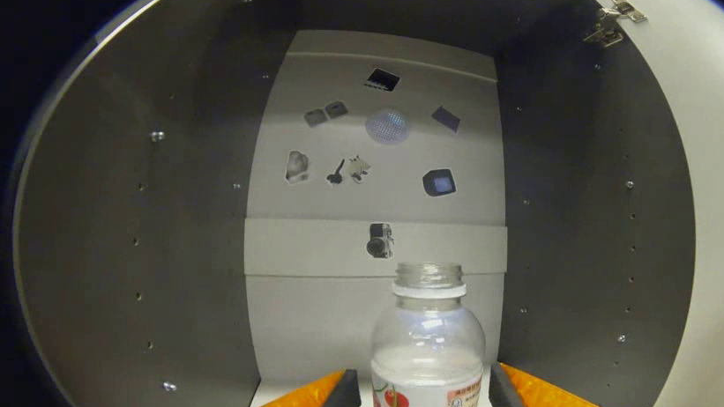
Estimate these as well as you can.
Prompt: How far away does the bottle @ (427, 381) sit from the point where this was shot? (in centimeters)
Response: Looks like 10.4 centimeters.

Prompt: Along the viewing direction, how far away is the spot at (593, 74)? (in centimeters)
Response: Roughly 19.9 centimeters from the viewpoint.

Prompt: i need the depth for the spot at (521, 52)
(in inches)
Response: Approximately 13.5 inches.

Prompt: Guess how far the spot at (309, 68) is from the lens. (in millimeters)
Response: I'd say 393 millimeters.

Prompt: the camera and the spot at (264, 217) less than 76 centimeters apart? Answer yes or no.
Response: yes

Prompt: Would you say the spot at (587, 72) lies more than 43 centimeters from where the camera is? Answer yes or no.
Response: no

